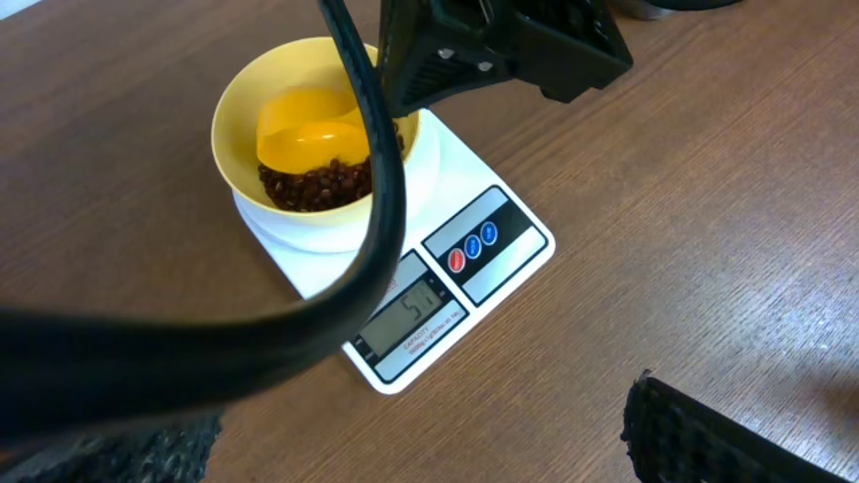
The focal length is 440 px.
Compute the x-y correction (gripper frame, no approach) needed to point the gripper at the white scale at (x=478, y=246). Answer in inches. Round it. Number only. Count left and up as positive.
[-1, -2]

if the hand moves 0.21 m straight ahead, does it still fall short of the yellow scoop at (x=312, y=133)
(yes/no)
no

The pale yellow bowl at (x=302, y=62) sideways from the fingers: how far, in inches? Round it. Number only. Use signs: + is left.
3

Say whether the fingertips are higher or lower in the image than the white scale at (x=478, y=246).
lower

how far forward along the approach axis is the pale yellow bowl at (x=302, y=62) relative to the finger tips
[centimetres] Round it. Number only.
22

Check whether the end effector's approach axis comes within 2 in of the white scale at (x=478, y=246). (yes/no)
no

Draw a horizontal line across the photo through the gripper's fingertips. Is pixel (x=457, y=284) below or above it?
above

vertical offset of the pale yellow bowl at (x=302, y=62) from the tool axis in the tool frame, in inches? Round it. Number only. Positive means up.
2

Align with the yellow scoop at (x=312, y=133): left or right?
left

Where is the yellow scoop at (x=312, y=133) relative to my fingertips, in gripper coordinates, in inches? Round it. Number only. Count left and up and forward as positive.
[2, 1, 6]

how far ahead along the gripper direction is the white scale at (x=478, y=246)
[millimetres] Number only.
187

